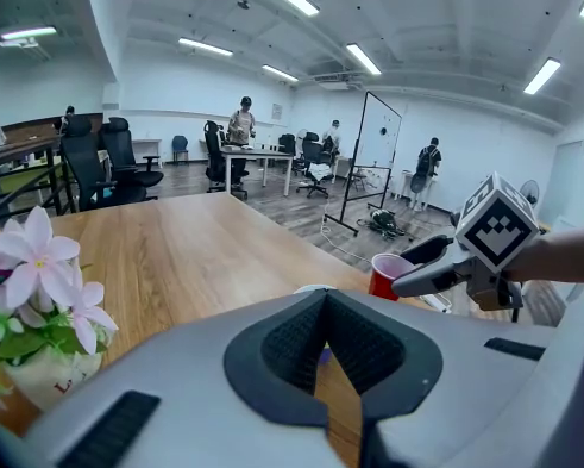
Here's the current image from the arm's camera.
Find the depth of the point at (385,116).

1.91m

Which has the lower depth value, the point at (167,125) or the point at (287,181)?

the point at (287,181)

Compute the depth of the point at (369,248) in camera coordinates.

1.95m

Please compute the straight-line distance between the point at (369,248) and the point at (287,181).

1.90m

